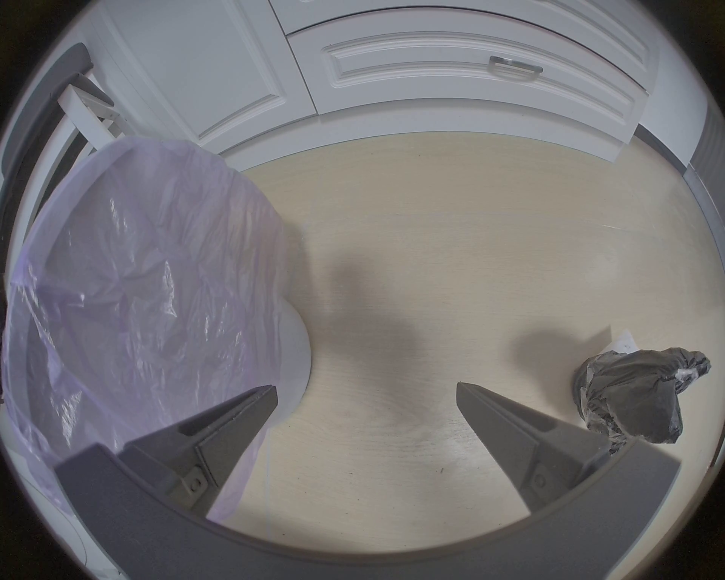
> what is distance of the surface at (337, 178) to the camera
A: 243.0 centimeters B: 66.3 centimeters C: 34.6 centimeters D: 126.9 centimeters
C: 34.6 centimeters
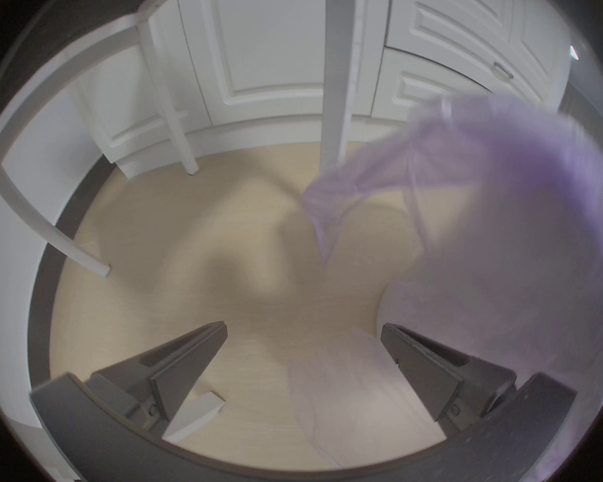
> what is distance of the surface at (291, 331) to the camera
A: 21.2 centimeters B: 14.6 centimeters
A: 21.2 centimeters
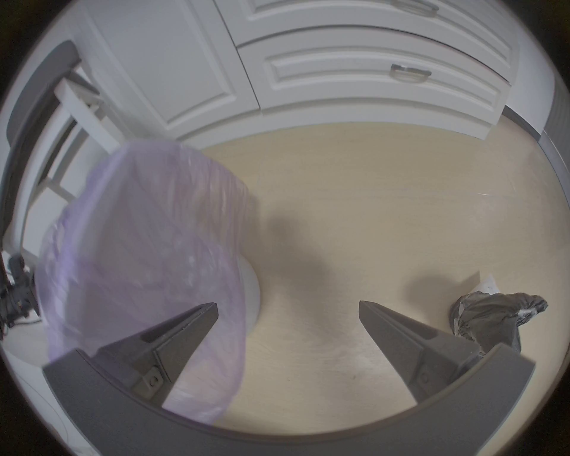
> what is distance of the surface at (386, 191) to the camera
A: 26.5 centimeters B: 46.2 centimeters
A: 26.5 centimeters
